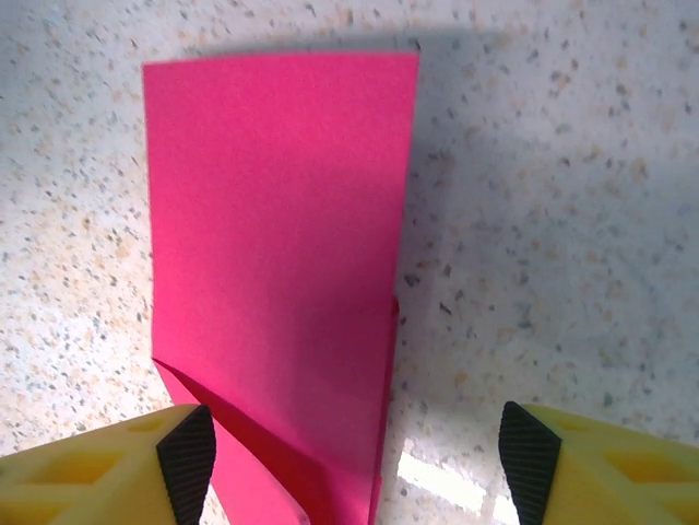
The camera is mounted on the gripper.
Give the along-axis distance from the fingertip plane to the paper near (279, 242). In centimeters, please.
4.6 centimetres in the pointing direction.
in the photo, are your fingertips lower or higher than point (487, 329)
The fingertips are lower in the photo.
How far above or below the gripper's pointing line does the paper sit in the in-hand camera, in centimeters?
Should be 2.4 centimetres up.
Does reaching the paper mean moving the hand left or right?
Hmm, left.
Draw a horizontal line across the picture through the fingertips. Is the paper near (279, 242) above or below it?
In the picture, the paper near (279, 242) is above the fingertips.
